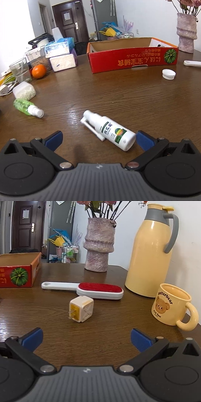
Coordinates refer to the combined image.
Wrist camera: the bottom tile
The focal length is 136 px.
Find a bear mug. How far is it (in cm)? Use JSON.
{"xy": [172, 306], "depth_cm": 26.6}
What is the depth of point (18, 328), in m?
0.229
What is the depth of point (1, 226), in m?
2.984
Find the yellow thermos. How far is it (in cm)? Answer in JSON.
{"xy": [150, 253], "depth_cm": 35.9}
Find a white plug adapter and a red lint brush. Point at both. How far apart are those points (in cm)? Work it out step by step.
White plug adapter: at (81, 309), depth ≈ 25.5 cm
Red lint brush: at (87, 288), depth ≈ 35.5 cm
Difference in the image plane ≈ 4.7 cm
Depth difference = 35.5 - 25.5 = 10.0 cm
Straight-line distance = sqrt(difference in the image plane^2 + depth difference^2) = sqrt(4.7^2 + 10.0^2) = 11.0 cm
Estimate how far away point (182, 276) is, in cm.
42.3
